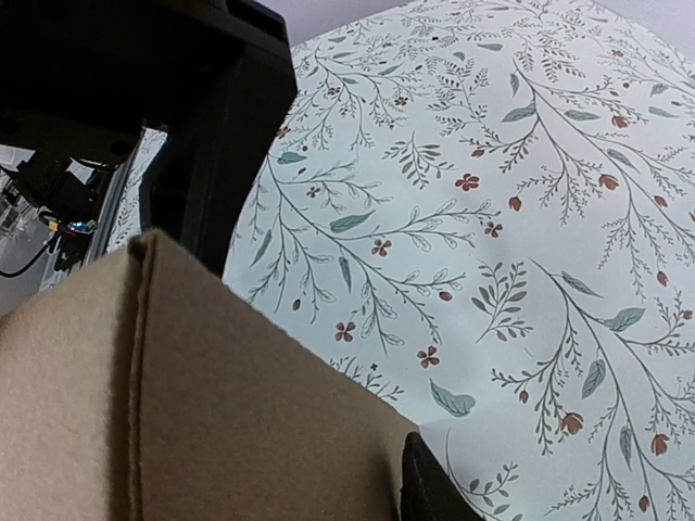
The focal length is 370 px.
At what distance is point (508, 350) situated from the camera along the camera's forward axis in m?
0.185

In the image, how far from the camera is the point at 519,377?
175mm

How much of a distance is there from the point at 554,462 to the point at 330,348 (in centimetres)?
14.4

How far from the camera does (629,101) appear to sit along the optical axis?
0.241 meters

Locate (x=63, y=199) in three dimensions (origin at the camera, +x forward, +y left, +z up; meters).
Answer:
(0.399, 0.390, 0.081)

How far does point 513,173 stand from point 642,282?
0.119 meters

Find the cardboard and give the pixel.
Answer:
(163,391)

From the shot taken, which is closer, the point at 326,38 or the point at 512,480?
the point at 512,480

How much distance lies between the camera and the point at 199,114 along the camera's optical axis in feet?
0.283

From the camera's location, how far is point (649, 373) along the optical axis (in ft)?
0.479

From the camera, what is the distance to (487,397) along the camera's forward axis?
0.176m

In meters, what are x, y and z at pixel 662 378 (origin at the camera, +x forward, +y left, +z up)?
(0.141, -0.168, -0.064)

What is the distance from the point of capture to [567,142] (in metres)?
0.242

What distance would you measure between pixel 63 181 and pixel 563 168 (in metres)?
0.574

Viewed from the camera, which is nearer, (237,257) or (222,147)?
(222,147)

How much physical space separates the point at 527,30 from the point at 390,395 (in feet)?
1.358

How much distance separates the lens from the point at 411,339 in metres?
0.208

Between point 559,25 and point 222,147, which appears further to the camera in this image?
point 559,25
